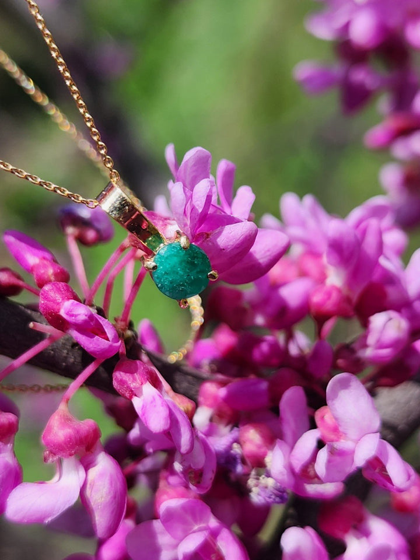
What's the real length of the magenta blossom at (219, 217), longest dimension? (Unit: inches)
0.6 inches
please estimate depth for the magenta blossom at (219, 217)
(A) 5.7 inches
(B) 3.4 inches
B
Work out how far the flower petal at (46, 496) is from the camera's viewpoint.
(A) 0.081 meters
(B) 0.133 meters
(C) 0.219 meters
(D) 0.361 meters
A
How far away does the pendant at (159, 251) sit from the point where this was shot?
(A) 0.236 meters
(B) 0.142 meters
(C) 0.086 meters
C
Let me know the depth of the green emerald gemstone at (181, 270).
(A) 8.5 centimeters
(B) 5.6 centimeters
A
